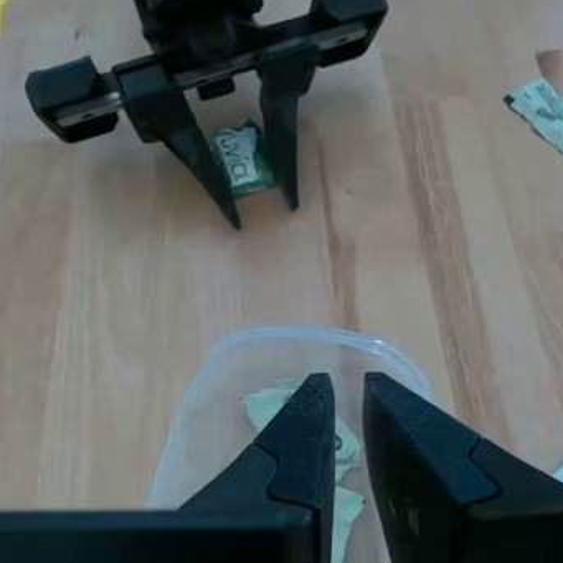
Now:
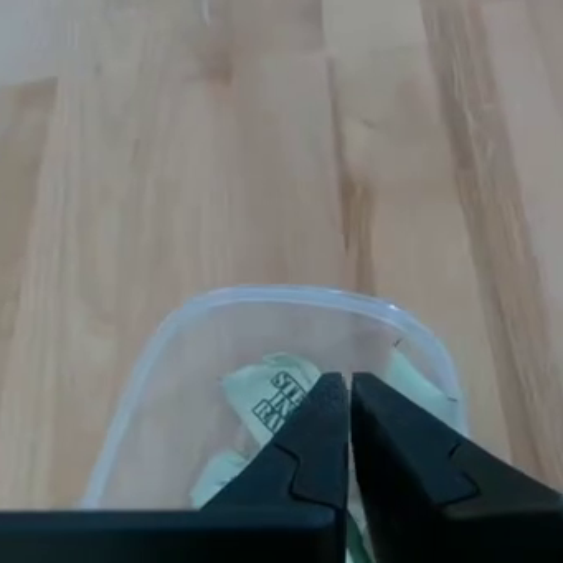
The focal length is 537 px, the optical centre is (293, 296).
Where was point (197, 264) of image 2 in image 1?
[213, 304]
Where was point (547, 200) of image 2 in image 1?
[489, 260]
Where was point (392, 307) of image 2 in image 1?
[377, 341]
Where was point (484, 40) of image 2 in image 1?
[440, 130]
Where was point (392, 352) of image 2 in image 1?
hidden
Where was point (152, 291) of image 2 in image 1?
[176, 325]
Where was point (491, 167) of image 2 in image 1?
[447, 233]
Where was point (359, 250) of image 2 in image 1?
[346, 295]
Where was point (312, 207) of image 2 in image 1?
[308, 259]
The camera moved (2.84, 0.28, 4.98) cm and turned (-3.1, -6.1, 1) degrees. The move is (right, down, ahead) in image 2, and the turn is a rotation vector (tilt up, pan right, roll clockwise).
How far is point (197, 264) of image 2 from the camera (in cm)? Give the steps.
Same point in image 1: (213, 304)
Lens distortion: small
Without the rotation = (213, 304) rotated by (3.1, 6.1, -1) degrees = (271, 276)
Disparity in x = 271 - 197 = 74 px
Pixels from centre = 271 - 293 = -22 px
Depth = (focal length * move right - pixels from centre * move ahead) / disparity = (537 * 2.84 - (-22) * 4.98) / 74 = (1525.08 - (-109.56)) / 74 = 1634.64 / 74 = 22.1 cm
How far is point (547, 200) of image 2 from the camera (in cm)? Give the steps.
Same point in image 1: (489, 260)
Lens distortion: small
Without the rotation = (489, 260) rotated by (3.1, 6.1, -1) degrees = (557, 224)
Disparity in y = 224 - 200 = 24 px
Pixels from centre = 224 - 296 = -72 px
Depth = (focal length * move down - pixels from centre * move ahead) / disparity = (537 * 0.28 - (-72) * 4.98) / 24 = (150.36 - (-358.56)) / 24 = 508.92 / 24 = 21.2 cm
